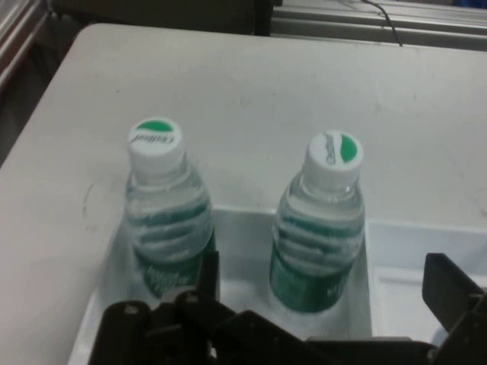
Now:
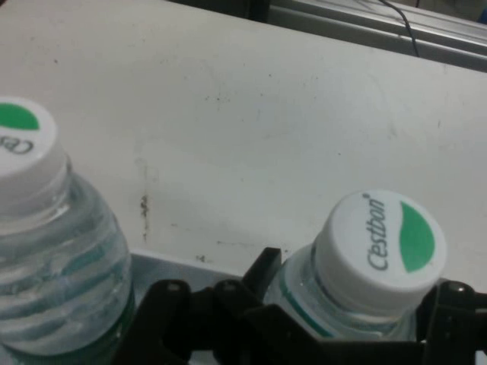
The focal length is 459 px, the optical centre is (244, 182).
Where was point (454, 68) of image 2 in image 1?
[425, 50]
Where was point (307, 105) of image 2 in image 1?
[310, 97]
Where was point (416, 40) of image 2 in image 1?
[396, 29]
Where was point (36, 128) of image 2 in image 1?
[172, 130]
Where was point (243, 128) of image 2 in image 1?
[264, 121]
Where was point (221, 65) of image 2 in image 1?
[240, 75]
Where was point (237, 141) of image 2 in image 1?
[260, 131]
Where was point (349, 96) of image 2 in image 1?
[342, 85]
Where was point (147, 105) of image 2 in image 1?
[190, 114]
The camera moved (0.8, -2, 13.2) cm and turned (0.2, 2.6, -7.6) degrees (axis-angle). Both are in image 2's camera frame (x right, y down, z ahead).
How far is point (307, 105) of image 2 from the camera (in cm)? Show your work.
In image 1: (310, 97)
Lens distortion: small
Without the rotation = (310, 97) rotated by (-0.2, -2.6, 7.6) degrees = (299, 107)
Disparity in x = 299 - 307 = -8 px, too small to triangulate
Estimated depth: about 43.0 cm
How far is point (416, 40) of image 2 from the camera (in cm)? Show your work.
In image 1: (396, 29)
Lens distortion: small
Without the rotation = (396, 29) rotated by (-0.2, -2.6, 7.6) degrees = (391, 53)
Disparity in x = 391 - 416 = -25 px
Pixels from centre = 391 - 244 = 147 px
Depth = (focal length * move right - pixels from centre * move ahead) / disparity = (459 * 0.8 - 147 * 13.2) / (-25) = (367.2 - 1940.4) / (-25) = -1573.2 / (-25) = 62.9 cm
